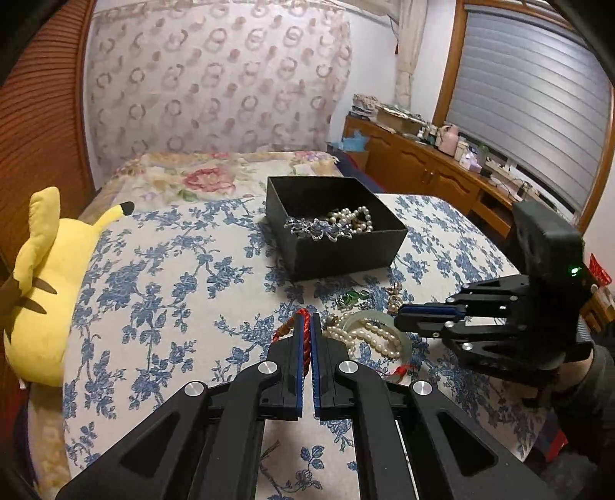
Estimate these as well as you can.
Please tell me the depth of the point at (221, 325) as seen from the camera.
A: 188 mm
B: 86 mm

A

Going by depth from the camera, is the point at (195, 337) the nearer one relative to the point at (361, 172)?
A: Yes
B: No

A

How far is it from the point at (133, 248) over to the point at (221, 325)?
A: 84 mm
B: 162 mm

B

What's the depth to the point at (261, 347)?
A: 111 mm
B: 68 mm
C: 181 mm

C

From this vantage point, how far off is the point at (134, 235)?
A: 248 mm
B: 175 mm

A

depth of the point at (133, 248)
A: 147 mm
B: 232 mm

B

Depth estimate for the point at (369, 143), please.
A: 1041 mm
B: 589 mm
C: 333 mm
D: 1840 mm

D

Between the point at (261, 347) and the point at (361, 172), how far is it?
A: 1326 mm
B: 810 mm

A

